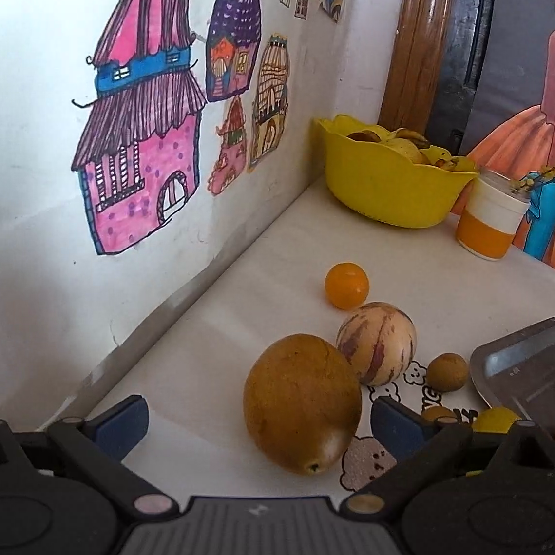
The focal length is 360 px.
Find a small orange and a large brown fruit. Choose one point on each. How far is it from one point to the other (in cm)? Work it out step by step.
Small orange: at (347, 284), depth ≈ 25.1 cm
Large brown fruit: at (300, 392), depth ≈ 14.2 cm
Difference in the image plane ≈ 6.8 cm
Depth difference = 25.1 − 14.2 = 10.9 cm
Total distance = √(difference in the image plane² + depth difference²) = √(6.8² + 10.9²) = 12.8 cm
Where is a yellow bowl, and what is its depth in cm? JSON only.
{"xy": [392, 190], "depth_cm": 35.3}
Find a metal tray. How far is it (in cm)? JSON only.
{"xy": [536, 370], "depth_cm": 23.8}
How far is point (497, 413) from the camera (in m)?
0.149
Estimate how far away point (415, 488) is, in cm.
6.3
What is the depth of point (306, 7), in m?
0.225
